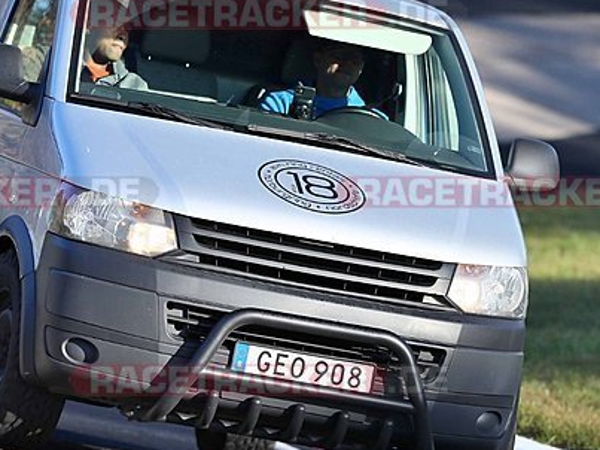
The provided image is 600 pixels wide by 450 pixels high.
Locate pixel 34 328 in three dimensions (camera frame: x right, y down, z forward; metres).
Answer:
(-0.94, 0.37, 15.91)

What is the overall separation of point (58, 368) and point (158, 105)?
5.80ft

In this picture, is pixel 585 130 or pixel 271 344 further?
pixel 585 130

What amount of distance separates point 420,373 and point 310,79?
227 cm

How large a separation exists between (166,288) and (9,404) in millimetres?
1067

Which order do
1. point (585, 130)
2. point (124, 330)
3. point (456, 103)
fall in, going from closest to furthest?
point (124, 330), point (456, 103), point (585, 130)

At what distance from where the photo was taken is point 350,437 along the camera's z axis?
1630 cm

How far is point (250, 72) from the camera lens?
59.4ft

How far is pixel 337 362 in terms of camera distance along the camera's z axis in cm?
1603

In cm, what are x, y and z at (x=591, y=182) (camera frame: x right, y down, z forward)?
(258, -37, 3946)

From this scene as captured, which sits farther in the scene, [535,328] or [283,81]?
[535,328]

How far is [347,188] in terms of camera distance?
1658 centimetres

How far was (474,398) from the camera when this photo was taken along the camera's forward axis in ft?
54.3

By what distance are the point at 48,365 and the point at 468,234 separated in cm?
180

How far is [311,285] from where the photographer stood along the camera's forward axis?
52.4 ft

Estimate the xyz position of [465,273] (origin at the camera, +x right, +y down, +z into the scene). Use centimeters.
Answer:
(61, 18, 1652)

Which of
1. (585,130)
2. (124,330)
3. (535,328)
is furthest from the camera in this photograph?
(585,130)

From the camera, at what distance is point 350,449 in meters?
16.5

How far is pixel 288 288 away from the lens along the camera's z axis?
15883 mm

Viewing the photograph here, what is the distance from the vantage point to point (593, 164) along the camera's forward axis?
1599 inches

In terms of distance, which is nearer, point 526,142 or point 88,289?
point 88,289

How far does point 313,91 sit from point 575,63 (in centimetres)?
2972

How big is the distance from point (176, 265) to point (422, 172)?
6.72 feet
